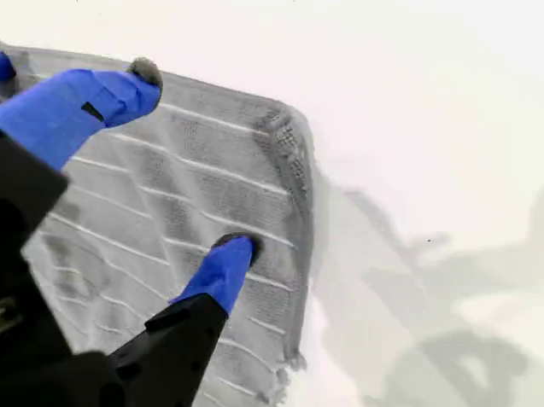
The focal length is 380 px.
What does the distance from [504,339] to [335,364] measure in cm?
8.2

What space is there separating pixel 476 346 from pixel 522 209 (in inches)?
2.49

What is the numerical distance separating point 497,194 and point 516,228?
0.049ft

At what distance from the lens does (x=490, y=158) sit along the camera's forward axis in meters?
0.15

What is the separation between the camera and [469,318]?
16.6 cm

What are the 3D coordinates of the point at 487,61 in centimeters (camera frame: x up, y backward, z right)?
(5.3, -14.3, 8.0)

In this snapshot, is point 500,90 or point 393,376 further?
point 393,376

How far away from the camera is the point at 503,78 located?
0.14 metres

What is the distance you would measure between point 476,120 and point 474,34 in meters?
0.03

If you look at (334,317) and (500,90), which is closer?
(500,90)

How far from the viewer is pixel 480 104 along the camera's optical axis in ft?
0.48

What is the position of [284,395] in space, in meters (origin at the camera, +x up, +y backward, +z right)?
(-0.112, -0.225, 0.007)

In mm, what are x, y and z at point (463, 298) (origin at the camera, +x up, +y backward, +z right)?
(-41, -166, 82)

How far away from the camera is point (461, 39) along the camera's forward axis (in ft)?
0.48

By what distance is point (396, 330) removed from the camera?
18.3cm

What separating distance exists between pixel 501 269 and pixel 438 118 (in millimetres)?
66

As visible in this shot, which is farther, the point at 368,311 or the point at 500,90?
the point at 368,311

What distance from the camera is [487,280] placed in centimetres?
16.0

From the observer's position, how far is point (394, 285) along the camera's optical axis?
17.9cm

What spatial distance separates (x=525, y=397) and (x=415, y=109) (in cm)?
12.9

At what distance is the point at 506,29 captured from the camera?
13.8 cm
